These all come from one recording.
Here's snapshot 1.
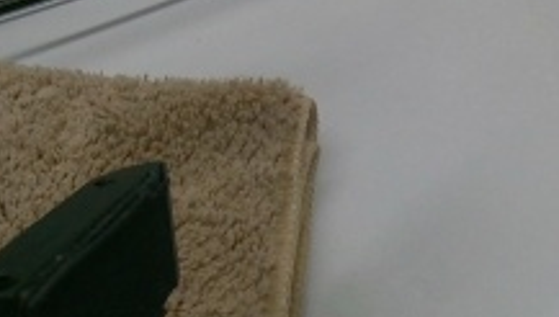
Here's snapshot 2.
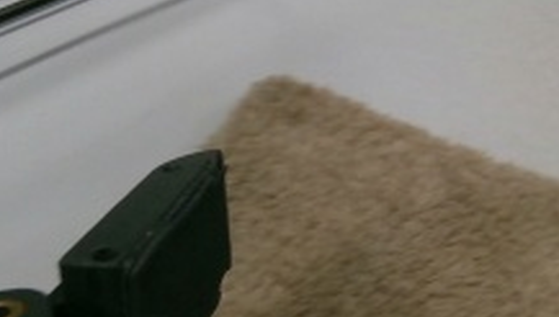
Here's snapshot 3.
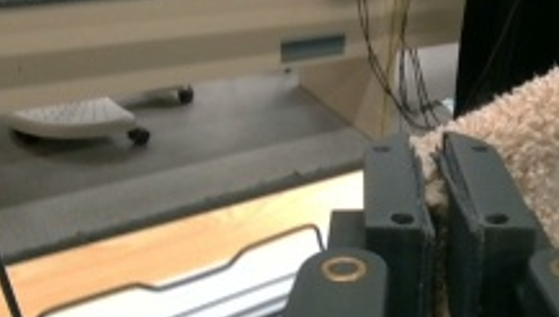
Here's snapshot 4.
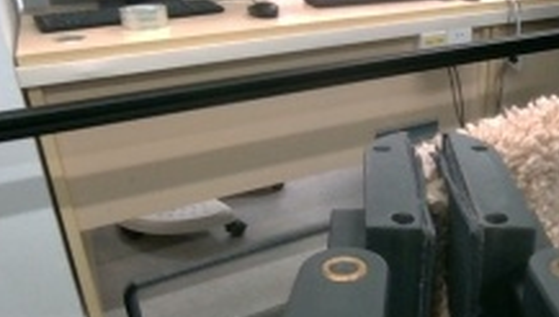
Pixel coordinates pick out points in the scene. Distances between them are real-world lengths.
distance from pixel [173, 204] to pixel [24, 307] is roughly 38 centimetres
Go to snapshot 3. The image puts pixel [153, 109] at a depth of 208 centimetres.
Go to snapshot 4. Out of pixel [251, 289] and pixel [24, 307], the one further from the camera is pixel [251, 289].
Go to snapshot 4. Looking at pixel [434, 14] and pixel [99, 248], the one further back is pixel [99, 248].
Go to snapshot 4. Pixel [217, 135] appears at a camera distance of 138 centimetres.
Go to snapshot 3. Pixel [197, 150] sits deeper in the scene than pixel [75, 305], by 140 centimetres.
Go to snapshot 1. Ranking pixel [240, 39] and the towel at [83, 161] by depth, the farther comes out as pixel [240, 39].
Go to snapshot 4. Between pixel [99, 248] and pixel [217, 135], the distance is 69 centimetres.
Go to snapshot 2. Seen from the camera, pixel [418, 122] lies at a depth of 19 centimetres.
